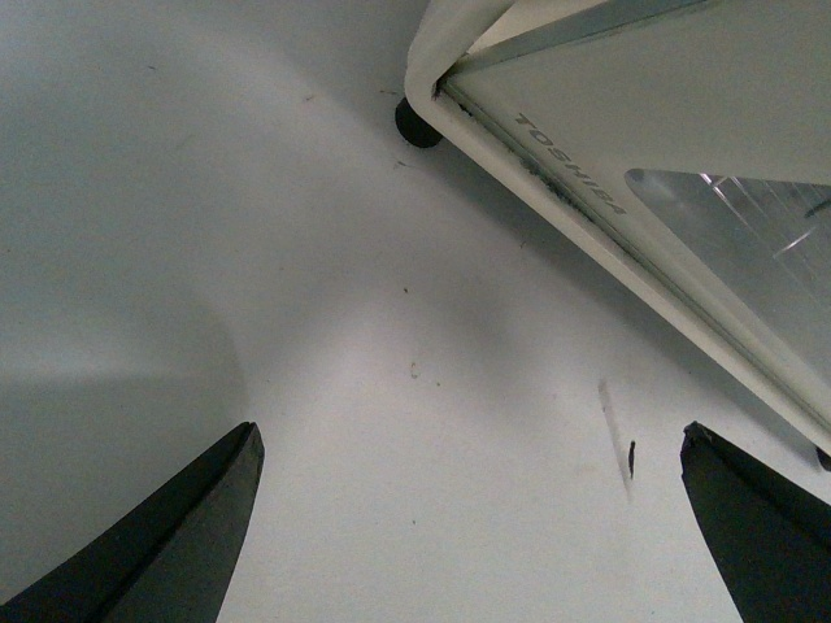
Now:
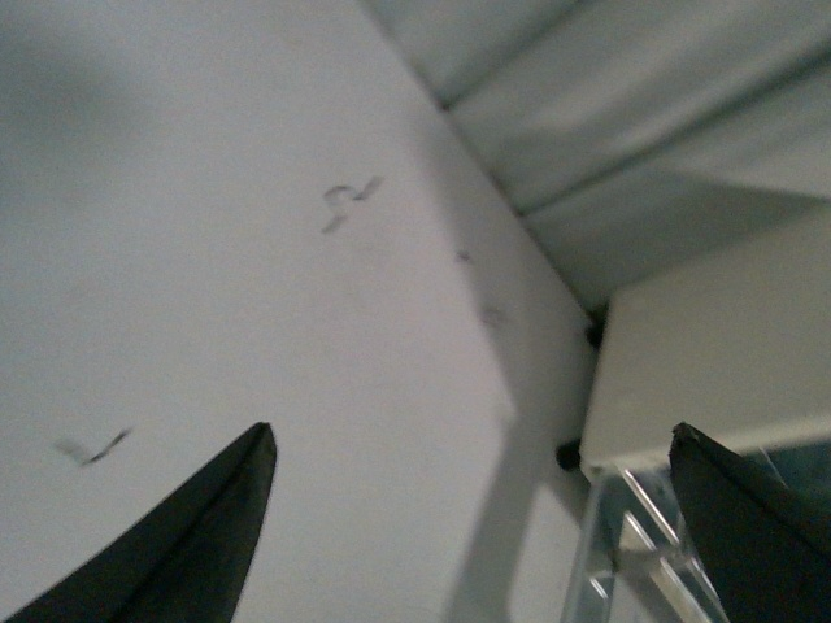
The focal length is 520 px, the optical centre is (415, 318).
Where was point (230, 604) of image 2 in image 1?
on the gripper
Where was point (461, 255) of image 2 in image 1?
out of view
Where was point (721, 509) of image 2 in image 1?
on the gripper
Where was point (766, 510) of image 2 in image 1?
on the gripper
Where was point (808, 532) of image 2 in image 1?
on the gripper
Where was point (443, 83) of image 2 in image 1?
out of view
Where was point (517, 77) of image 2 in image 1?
out of view
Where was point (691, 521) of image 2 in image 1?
on the gripper
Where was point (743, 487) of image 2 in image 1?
on the gripper
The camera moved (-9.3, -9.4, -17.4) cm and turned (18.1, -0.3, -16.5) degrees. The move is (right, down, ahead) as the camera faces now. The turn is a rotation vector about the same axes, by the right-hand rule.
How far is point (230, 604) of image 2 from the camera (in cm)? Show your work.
In image 1: it moves with the camera, so can't triangulate
Depth by eye: about 8.4 cm
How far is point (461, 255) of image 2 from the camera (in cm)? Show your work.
In image 1: out of view, so can't triangulate
Depth by eye: about 37.0 cm
